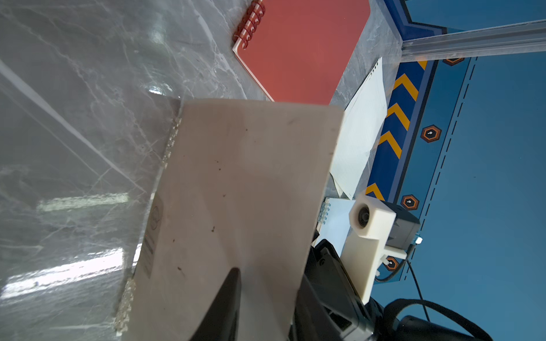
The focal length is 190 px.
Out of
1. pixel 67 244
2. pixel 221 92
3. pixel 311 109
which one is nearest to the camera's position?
pixel 311 109

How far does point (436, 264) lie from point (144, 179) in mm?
738

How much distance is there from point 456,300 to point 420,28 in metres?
0.679

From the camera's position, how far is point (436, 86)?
1.844ft

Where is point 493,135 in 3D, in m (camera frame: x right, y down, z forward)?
(0.534, -0.081, 0.490)

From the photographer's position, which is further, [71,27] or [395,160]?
[395,160]

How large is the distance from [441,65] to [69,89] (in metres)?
0.773

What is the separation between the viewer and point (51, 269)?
0.136 metres

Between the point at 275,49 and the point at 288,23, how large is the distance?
3.5cm

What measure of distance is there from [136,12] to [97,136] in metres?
0.088

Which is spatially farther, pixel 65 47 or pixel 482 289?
pixel 482 289

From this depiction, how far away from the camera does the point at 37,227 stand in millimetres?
125

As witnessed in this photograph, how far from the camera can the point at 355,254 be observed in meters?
0.203

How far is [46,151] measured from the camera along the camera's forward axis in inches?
4.72

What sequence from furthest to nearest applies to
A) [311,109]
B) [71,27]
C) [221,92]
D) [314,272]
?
[314,272] > [221,92] > [71,27] > [311,109]

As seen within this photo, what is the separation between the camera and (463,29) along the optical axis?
48.9cm

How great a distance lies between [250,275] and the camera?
0.086 metres

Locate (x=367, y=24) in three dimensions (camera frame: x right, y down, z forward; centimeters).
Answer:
(17.9, -26.1, 37.3)

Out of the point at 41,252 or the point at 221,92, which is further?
the point at 221,92

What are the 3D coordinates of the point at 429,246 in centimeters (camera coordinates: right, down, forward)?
(44.8, 20.3, 57.6)

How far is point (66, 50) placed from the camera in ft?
0.380

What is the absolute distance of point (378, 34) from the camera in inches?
16.43

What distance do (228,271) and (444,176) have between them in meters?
0.673
